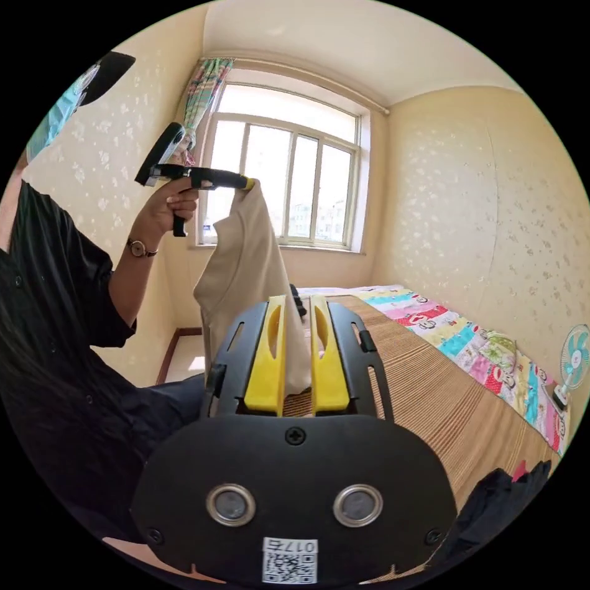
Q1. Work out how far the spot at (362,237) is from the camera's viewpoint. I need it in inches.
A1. It's 74.7 inches away.

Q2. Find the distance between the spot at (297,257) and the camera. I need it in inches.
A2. 67.3 inches or so.

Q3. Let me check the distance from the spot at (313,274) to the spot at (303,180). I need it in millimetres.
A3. Close to 1046 millimetres.

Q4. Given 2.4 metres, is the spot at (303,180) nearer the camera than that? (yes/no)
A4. yes

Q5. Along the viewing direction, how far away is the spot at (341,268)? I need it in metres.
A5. Depth: 1.937 metres.

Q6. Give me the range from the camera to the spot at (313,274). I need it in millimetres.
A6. About 1837 millimetres from the camera.

